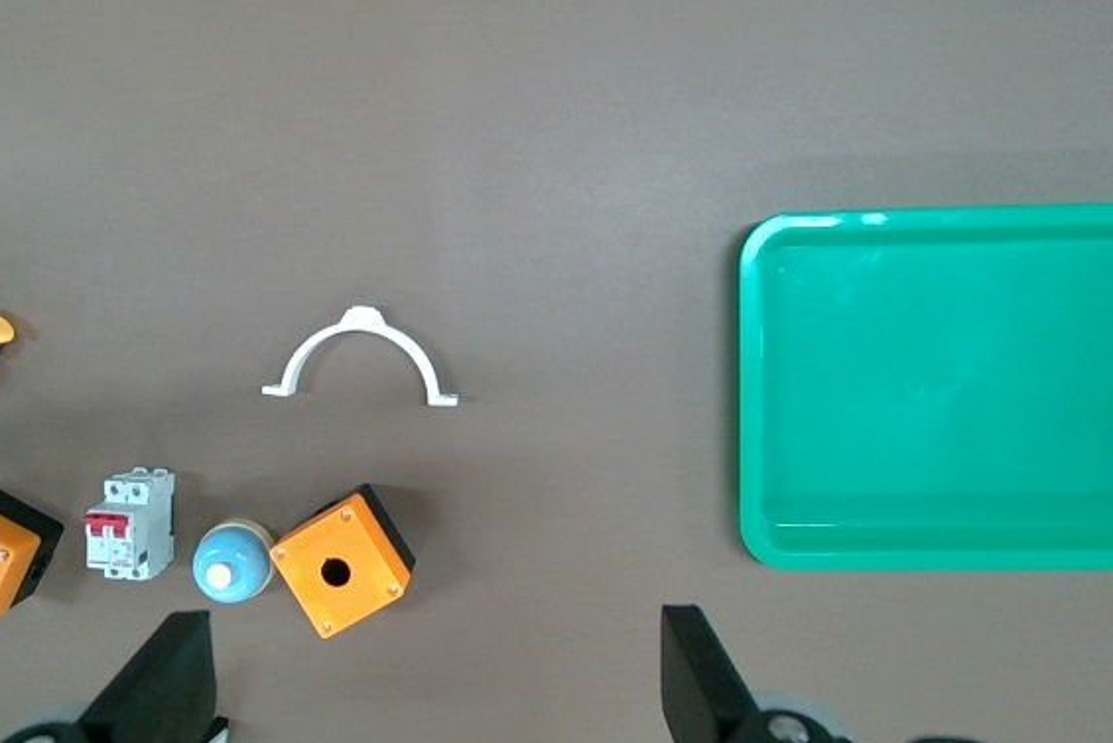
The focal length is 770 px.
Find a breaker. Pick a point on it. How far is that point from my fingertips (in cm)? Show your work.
Where the fingertips would meet: at (437, 621), depth ≈ 16.4 cm
Breaker: at (130, 539), depth ≈ 55.6 cm
Ahead = object depth - fingertip depth = 55.6 - 16.4 = 39.2 cm
Right of the fingertips ≈ -25.0 cm
Down from the fingertips ≈ 8.3 cm
Distance = √(ahead² + right² + down²) = √(39.2² + (-25.0)² + 8.3²) = 47.2 cm
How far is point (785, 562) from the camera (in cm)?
56.6
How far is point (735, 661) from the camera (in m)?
0.603
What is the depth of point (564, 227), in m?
0.584
